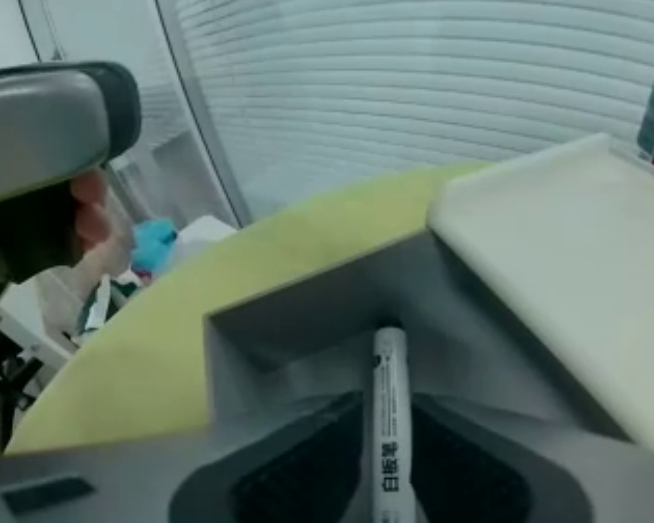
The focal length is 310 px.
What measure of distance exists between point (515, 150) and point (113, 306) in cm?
81.8

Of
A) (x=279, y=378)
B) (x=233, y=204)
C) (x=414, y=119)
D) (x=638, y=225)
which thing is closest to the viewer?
(x=638, y=225)

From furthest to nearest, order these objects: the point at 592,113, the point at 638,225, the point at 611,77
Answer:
the point at 592,113
the point at 611,77
the point at 638,225

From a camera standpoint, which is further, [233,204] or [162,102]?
[233,204]

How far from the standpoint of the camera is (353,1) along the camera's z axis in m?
0.365

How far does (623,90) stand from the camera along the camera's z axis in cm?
22.4

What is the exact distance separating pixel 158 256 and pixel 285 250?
525 millimetres

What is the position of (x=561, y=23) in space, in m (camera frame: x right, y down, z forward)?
(0.246, -0.261, 0.226)

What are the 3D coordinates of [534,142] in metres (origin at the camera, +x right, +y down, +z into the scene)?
(0.269, -0.157, 0.337)

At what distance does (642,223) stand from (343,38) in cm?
47.1

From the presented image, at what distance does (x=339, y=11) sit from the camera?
38.9cm

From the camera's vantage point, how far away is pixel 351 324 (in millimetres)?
164

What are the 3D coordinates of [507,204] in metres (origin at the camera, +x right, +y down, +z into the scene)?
(0.085, -0.027, 0.130)

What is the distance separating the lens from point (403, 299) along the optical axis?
162mm

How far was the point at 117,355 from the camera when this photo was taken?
0.717ft

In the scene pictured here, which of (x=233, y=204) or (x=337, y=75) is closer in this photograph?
(x=337, y=75)

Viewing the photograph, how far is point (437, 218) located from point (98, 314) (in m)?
0.726

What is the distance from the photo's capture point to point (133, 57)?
62.0 cm

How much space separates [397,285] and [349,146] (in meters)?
0.457

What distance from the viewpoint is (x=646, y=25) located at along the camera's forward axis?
0.165 m

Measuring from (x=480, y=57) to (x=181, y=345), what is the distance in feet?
1.442

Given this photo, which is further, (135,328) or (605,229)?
(135,328)

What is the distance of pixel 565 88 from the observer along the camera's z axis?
0.269m
